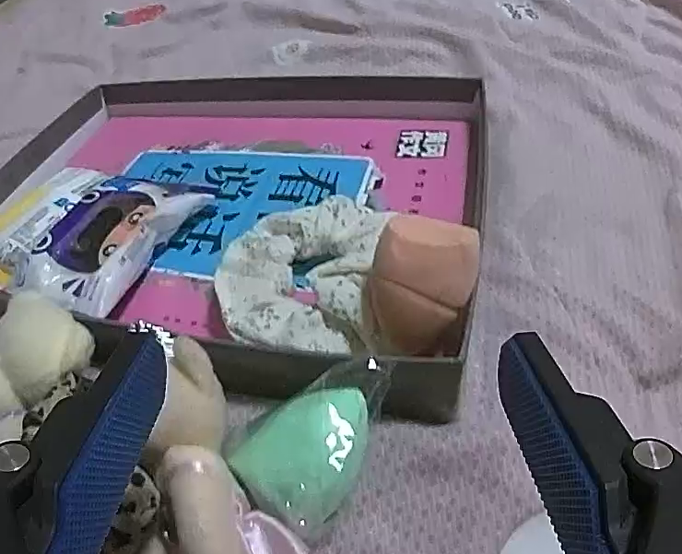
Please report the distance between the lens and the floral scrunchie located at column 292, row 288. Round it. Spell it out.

twenty-six centimetres

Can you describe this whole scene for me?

A gripper with two dark, blue-padded fingers hovers over a pale pinkish cloth, where a shallow open box holds a pink and blue printed item with Chinese characters, a cartoon-faced packet, a floral scrunchie and a peach-coloured sponge. In front of the box are a green sponge in a clear bag and some plush-looking cream and beige items.

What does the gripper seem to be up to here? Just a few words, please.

Sorting small items into or out of a box

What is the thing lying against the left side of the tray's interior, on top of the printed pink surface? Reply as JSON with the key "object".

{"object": "a soft plastic packet with a cartoon face on it"}

